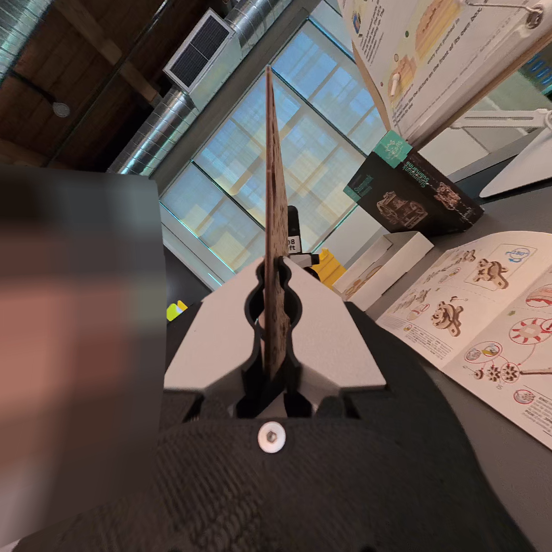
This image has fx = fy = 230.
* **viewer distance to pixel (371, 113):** 292.7 centimeters
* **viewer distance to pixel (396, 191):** 35.8 centimeters
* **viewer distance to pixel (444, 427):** 5.5 centimeters
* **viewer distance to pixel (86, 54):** 202.0 centimeters
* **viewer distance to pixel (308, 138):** 302.2 centimeters
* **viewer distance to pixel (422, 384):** 6.4 centimeters
